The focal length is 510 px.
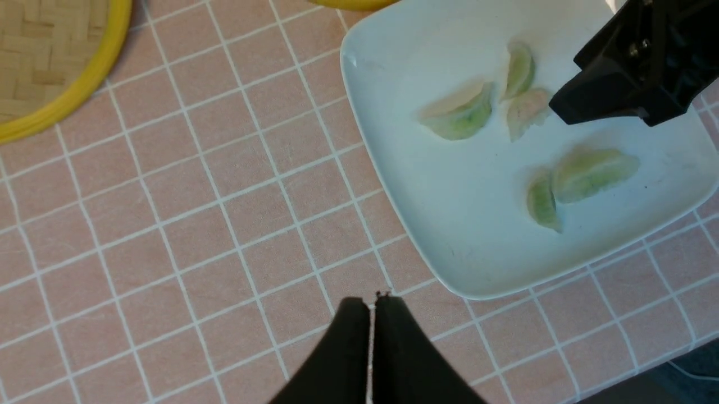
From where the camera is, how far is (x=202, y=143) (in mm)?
396

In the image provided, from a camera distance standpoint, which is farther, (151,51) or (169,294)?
(151,51)

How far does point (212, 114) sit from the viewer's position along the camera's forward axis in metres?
0.400

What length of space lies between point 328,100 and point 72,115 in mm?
200

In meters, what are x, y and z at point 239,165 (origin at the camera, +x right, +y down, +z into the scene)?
(-0.095, -0.033, 0.393)

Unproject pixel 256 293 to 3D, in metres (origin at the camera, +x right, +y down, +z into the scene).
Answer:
(-0.078, 0.064, 0.378)

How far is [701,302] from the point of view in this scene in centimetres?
38.2

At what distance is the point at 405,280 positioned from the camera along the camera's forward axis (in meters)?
0.381

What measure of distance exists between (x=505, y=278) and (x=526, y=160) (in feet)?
0.303

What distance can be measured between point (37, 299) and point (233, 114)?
0.200 metres

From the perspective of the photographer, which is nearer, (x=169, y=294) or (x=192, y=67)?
(x=169, y=294)

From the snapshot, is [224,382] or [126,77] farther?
[126,77]

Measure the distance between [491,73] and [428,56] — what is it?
5.1 cm

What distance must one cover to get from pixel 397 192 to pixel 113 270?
0.719 ft

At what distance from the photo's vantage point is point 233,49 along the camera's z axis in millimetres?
408

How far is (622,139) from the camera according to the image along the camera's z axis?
39.5 cm

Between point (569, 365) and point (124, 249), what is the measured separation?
1.118 feet

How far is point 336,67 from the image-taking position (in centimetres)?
40.7

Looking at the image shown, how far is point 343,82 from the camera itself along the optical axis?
40.4cm

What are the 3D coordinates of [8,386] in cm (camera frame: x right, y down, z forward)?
(-25.4, 12.9, 36.5)

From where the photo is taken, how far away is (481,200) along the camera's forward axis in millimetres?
385
